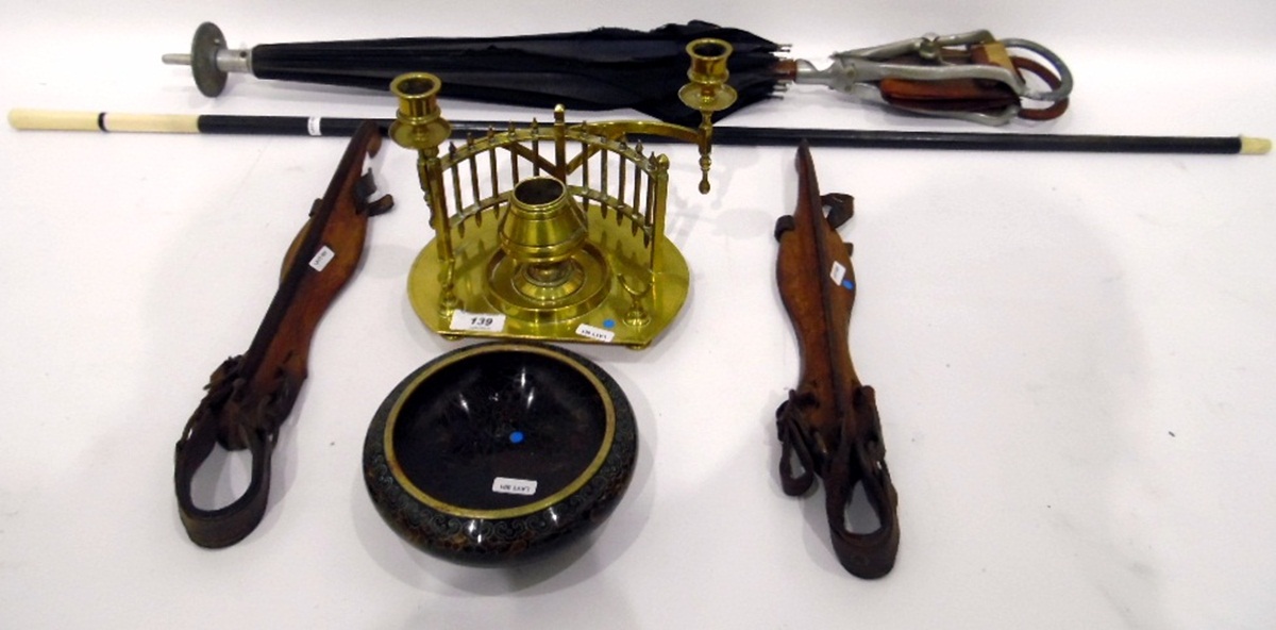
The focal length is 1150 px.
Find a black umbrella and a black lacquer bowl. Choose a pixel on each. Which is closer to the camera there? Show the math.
Black umbrella: pixel (631, 67), depth ≈ 119.6 cm
Black lacquer bowl: pixel (499, 452), depth ≈ 83.0 cm
Comparison: 83.0 < 119.6
Closer: black lacquer bowl
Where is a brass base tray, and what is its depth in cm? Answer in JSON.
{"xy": [547, 324], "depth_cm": 94.4}
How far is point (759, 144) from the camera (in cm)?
117.5
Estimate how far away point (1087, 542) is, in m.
0.828
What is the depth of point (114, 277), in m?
1.002
